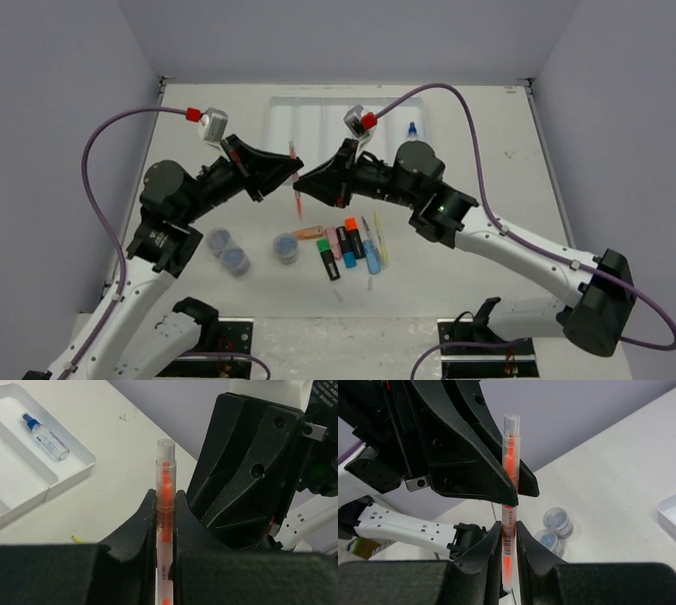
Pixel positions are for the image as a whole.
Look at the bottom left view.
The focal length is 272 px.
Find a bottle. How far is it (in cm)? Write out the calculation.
Pixel: (44, 436)
Edges: (22, 415), (65, 458)
Apparent size = sqrt((65 - 22)^2 + (458 - 415)^2) = 61 px
True size: about 13.2 cm
Distance from the camera = focal length * true size / apparent size = 272 * 13.2 / 61 = 58.9 cm
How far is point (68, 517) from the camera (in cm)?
50.5
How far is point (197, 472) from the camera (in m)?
0.183
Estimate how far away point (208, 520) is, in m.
0.159
